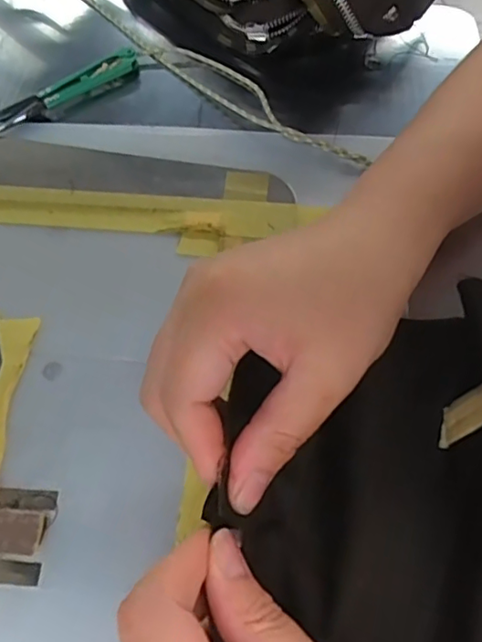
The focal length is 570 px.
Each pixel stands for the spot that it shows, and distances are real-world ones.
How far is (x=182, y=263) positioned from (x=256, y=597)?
0.544ft

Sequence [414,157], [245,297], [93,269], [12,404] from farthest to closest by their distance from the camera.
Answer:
[93,269] > [12,404] > [414,157] > [245,297]

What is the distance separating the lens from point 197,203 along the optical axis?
0.311 m

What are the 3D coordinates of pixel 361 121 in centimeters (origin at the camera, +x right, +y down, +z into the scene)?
(8.5, -14.2, 38.8)

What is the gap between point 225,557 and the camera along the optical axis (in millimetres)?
186

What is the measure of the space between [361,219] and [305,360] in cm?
5.8

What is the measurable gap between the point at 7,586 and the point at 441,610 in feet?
0.538

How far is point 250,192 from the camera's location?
31.5cm

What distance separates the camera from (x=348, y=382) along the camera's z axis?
0.651ft

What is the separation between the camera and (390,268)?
0.206m

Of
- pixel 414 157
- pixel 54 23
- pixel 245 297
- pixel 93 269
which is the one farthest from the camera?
pixel 54 23

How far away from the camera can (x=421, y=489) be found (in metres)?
0.245

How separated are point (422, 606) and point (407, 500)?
37mm

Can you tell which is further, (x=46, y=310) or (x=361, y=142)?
(x=361, y=142)

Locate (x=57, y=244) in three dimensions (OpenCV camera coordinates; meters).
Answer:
(-0.098, -0.042, 0.303)

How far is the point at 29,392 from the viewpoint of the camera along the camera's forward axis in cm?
27.1

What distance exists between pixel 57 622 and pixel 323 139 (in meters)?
0.267

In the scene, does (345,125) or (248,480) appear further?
(345,125)

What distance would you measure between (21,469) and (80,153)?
0.594 ft

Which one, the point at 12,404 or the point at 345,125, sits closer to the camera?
the point at 12,404

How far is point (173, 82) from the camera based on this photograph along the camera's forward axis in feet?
1.185

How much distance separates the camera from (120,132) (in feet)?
1.117

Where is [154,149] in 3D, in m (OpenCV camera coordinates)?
(-0.052, -0.103, 0.333)
